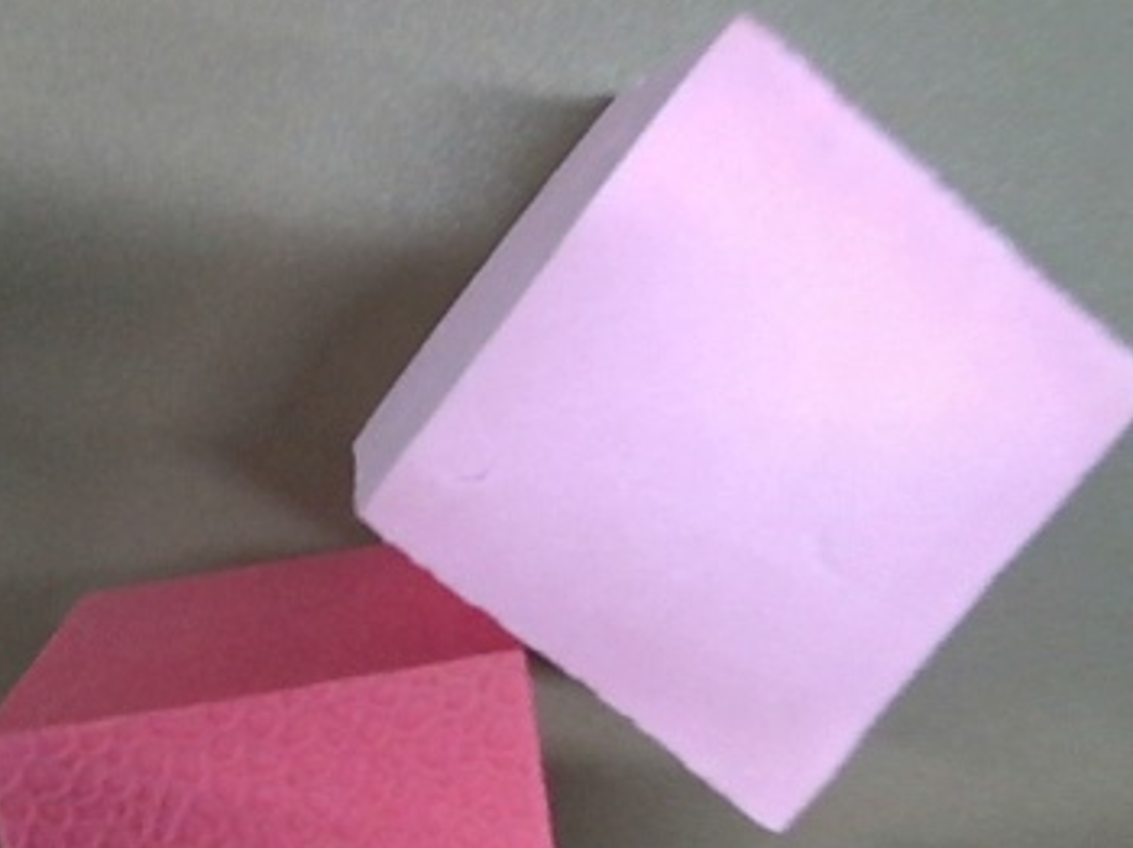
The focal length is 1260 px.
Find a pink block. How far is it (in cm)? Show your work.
Location: (749, 406)
Edge pixels: (543, 653), (937, 184)
Size in the image = √((937 − 543)² + (653 − 184)²) = 613 px
Actual size ≈ 6.0 cm
Depth = focal length × actual size / size in the image = 1260 × 6.0 / 613 = 12.3 cm
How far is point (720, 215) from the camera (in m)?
0.122
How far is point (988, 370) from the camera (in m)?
0.125
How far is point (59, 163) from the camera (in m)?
0.176
